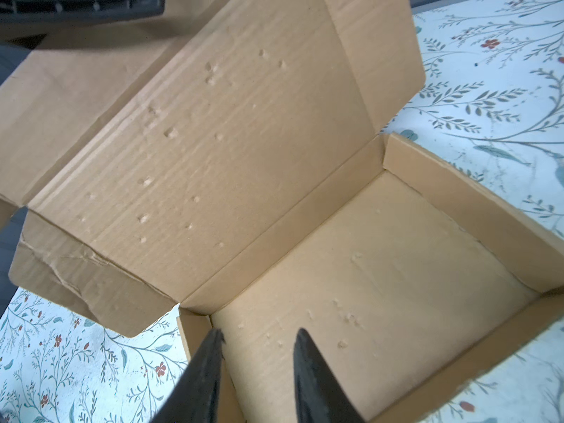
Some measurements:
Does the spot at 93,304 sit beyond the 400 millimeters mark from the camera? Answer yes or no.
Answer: No.
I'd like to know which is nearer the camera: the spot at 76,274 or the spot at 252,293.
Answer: spot at 76,274
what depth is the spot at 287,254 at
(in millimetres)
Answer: 287
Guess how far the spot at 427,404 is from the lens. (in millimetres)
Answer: 175
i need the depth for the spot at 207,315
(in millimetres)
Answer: 287
